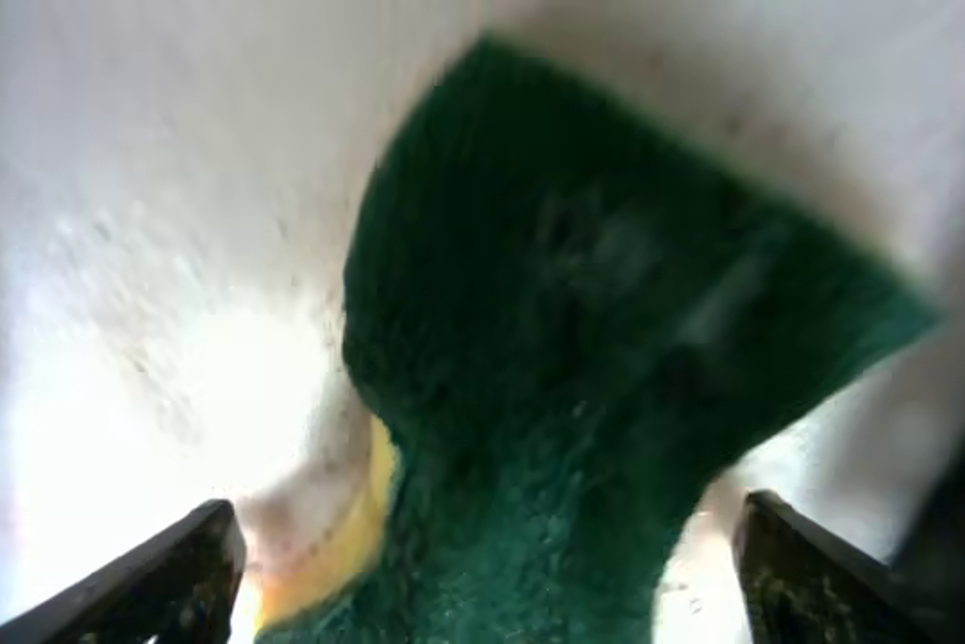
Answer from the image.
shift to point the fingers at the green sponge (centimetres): right by 2; up by 4
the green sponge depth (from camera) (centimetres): 8
